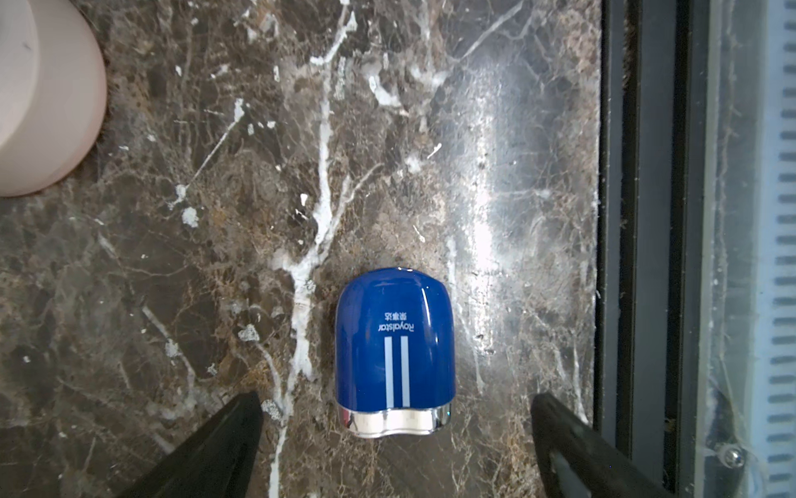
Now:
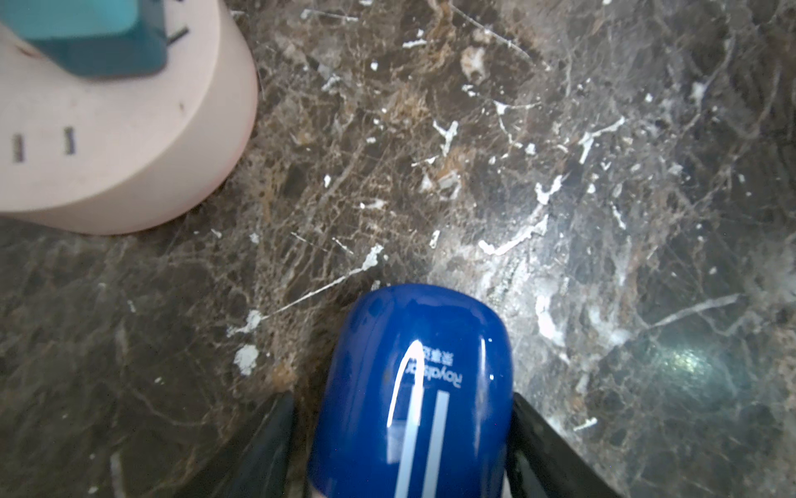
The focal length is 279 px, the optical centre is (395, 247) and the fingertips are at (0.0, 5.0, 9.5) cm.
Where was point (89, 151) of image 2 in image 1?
out of view
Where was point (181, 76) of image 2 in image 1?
[11, 23]
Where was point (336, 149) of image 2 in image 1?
[173, 42]
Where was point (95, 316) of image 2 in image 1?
[80, 239]
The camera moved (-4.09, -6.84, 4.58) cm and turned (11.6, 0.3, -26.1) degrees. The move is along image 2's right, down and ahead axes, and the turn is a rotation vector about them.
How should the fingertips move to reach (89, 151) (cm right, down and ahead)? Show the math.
Match in image 1: out of view, so can't triangulate
Estimated depth ~ 7.7 cm
Right of the camera ~ -8.5 cm
Down from the camera ~ -2.5 cm
From the fingertips = (right, down, depth) - fingertips = (-8.5, -2.5, 7.7) - (0.0, 5.0, 9.5) = (-8.5, -7.5, -1.8) cm
Between the fingers? no
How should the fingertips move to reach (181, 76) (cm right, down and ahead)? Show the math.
Match in image 1: (11, 23)
Lens distortion: small
Corrected for the turn = (11, 23) rotated by (-11.6, -0.3, 26.1) degrees = (176, -14)
Shift in y = -14 - 76 = -90 px
Pixels from centre = -14 - 247 = -261 px
Depth = (focal length * move down - pixels from centre * move ahead) / shift = (279 * (-6.84) - (-261) * 4.58) / (-90) = (-1908.36 - (-1195.38)) / (-90) = -712.98 / (-90) = 7.9 cm
Right of the camera ~ -6.1 cm
Down from the camera ~ -4.5 cm
From the fingertips = (right, down, depth) - fingertips = (-6.1, -4.5, 7.9) - (0.0, 5.0, 9.5) = (-6.1, -9.5, -1.6) cm
Between the fingers? no
